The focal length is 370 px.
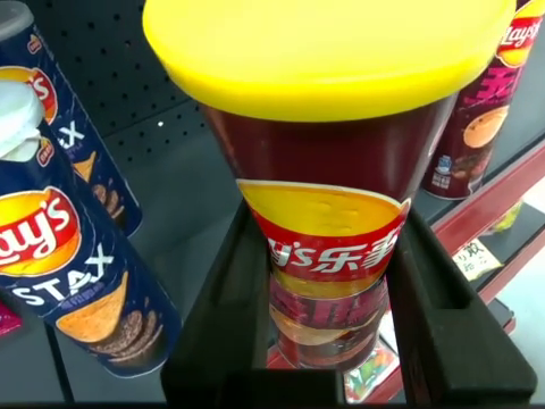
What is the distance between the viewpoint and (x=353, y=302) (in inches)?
4.05

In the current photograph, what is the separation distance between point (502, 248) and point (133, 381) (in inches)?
31.17

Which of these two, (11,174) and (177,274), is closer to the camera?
(11,174)

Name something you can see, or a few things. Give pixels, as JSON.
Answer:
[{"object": "yellow lid", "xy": [328, 57]}]

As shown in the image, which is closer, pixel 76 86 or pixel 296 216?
pixel 296 216

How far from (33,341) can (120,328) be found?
14.2 cm

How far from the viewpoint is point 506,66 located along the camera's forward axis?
0.864ft

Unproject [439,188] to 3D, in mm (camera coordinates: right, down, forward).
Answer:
(163, -16, 348)

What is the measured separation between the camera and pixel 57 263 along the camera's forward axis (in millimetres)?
183

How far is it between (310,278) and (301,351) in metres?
0.050

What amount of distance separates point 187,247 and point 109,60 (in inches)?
8.41

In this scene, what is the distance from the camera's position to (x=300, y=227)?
78mm

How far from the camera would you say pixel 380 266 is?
94 millimetres

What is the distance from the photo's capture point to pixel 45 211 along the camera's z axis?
0.556ft

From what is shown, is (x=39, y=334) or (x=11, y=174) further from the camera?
(x=39, y=334)

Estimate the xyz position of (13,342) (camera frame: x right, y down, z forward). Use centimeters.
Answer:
(-21.8, 11.6, 32.1)

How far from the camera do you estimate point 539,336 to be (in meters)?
1.098

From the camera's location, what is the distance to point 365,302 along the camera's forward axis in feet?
0.346
